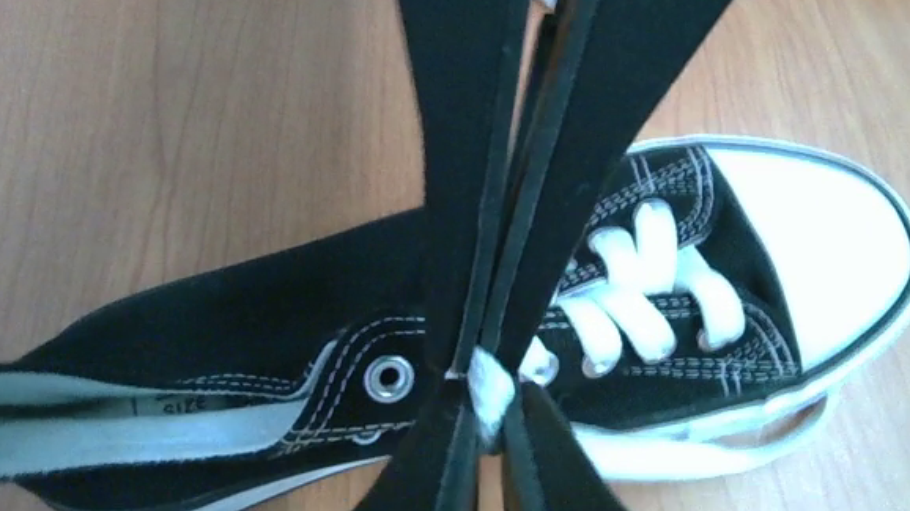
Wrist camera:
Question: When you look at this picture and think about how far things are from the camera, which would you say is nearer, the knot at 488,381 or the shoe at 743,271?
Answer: It's the knot.

